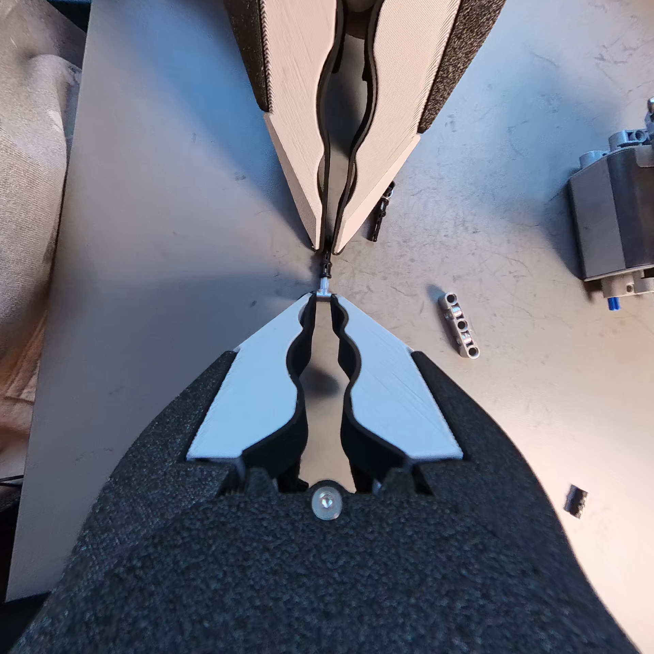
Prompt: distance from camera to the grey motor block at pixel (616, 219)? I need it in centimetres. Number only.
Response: 14.6

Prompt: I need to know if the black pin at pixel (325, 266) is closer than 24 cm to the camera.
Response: Yes.

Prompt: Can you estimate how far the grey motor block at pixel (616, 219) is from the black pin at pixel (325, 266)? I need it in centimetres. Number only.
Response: 15.7

